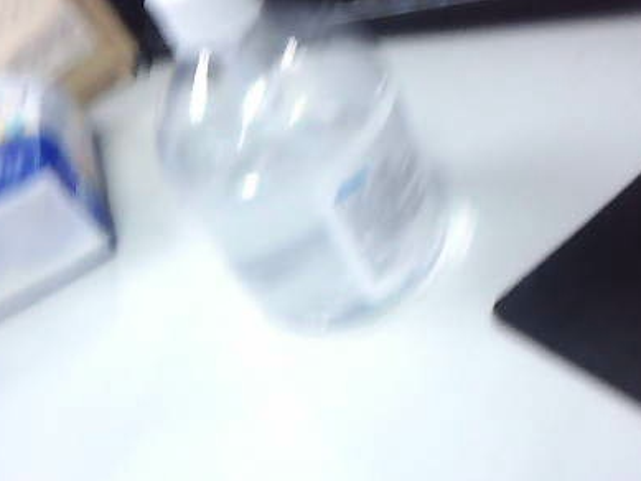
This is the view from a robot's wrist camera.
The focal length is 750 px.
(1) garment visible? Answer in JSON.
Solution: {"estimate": false}
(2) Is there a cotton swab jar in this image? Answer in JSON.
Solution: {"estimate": false}
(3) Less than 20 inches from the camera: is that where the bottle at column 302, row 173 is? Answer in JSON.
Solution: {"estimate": true}
